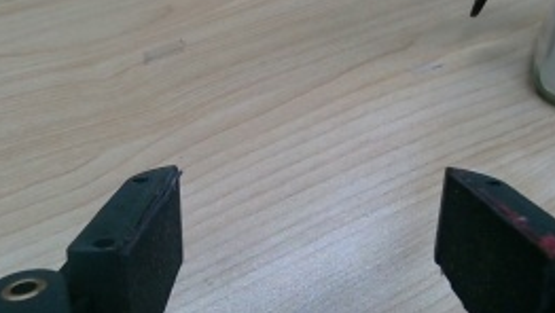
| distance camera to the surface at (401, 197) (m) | 0.164 |
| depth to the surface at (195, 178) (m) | 0.172 |
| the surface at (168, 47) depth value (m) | 0.230 |
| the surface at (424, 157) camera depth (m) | 0.178 |
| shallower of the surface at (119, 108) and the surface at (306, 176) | surface at (306, 176) |
